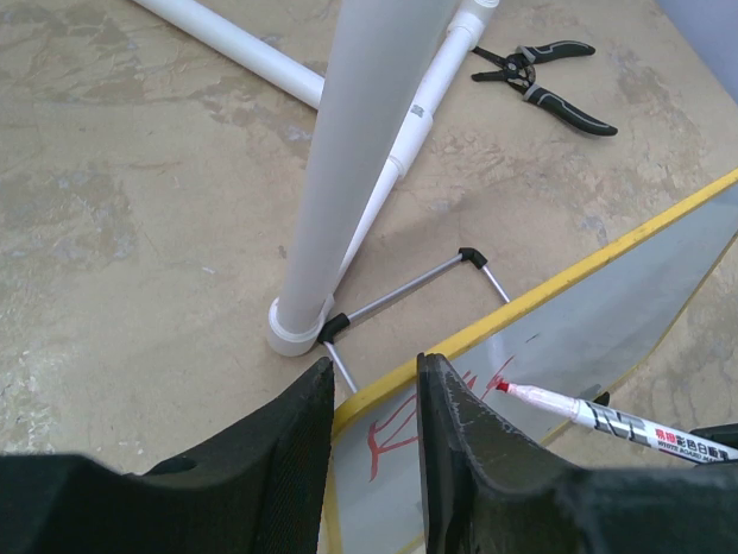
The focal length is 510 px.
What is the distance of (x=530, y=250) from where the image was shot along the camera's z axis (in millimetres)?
441

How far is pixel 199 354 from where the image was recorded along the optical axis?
1.111 feet

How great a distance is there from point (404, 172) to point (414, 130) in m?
0.04

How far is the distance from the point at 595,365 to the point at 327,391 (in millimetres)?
224

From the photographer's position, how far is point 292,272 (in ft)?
0.80

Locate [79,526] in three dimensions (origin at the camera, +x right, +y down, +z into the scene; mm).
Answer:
(-19, 16, 34)

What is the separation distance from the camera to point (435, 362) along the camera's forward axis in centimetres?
13.6

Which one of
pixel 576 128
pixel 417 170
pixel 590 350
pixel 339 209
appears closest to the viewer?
pixel 339 209

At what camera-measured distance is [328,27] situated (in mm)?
479

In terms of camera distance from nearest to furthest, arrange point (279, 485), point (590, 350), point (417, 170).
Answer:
point (279, 485) < point (590, 350) < point (417, 170)

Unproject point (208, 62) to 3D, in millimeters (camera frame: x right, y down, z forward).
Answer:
(-131, -175, 428)

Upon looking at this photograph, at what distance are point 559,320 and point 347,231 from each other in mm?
92

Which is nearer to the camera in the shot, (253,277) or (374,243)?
(253,277)

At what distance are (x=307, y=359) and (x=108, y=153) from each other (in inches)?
8.00

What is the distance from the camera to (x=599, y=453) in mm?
384

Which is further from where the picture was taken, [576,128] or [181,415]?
[576,128]

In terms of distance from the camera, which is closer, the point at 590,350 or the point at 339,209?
the point at 339,209

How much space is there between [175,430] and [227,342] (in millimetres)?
62

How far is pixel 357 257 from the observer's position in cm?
39.4

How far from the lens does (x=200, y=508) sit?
46 millimetres

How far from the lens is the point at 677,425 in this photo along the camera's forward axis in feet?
1.36

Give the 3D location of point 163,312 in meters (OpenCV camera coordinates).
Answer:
(-0.133, 0.023, 0.344)

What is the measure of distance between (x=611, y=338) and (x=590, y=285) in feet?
0.31
